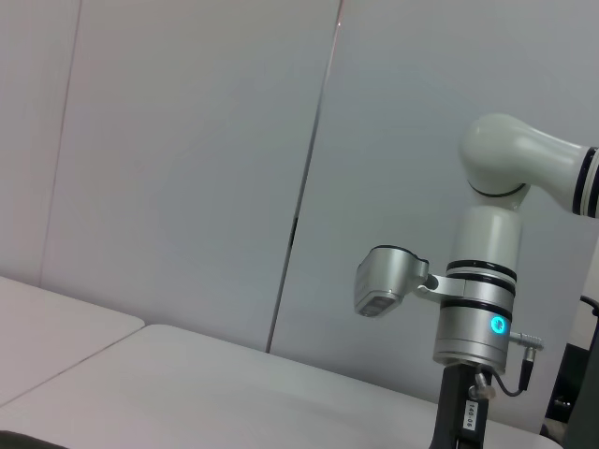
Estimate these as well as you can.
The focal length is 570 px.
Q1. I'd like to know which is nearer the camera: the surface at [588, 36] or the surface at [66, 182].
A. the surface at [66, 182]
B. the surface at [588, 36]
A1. B. the surface at [588, 36]

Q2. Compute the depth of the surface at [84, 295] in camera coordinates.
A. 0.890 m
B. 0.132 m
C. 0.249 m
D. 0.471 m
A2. A. 0.890 m

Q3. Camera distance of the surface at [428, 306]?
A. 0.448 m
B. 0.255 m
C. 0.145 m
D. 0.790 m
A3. D. 0.790 m

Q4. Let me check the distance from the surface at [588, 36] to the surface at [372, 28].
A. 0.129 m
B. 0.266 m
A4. B. 0.266 m

